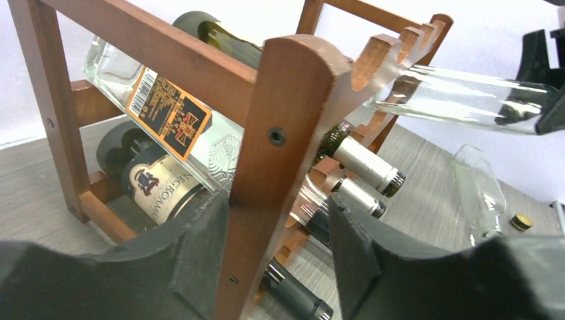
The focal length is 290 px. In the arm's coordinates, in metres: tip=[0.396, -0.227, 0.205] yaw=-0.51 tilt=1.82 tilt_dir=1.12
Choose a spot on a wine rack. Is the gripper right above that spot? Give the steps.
Wine rack: pixel (314, 86)
Where the gripper would land: (249, 295)
Gap right in the image ≈ 0.000 m
Gap up in the image ≈ -0.020 m, ignoring height (the point only appears above the landing spot because of the viewpoint)
Image right, in the arm's axes = (cos(yaw), sin(yaw)) = (cos(-0.51), sin(-0.51)) = (0.873, -0.488)
Image up, in the arm's axes = (-sin(yaw), cos(yaw)) = (0.488, 0.873)
Move = gap right × image right + gap up × image up = 0.000 × (0.873, -0.488) + (-0.020) × (0.488, 0.873) = (-0.010, -0.017) m
Target = tip + move = (0.396, -0.227) + (-0.010, -0.017) = (0.386, -0.244) m
Length of the move = √((-0.010)² + (-0.017)²) = 0.01972 m
Lined up (within 0.02 m)? 0.01972 < 0.02, so yes
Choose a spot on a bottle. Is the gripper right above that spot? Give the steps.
Bottle: pixel (196, 133)
Where the gripper would land: (249, 295)
Gap right in the image ≈ -0.057 m
Gap up in the image ≈ 0.070 m
Image right, in the arm's axes = (cos(yaw), sin(yaw)) = (cos(-0.51), sin(-0.51)) = (0.873, -0.488)
Image up, in the arm's axes = (-sin(yaw), cos(yaw)) = (0.488, 0.873)
Move = gap right × image right + gap up × image up = -0.057 × (0.873, -0.488) + 0.070 × (0.488, 0.873) = (-0.016, 0.089) m
Target = tip + move = (0.396, -0.227) + (-0.016, 0.089) = (0.380, -0.138) m
Length of the move = √((-0.016)² + 0.089²) = 0.090 m
Lined up (within 0.02 m)? 0.090 ≥ 0.02, so no
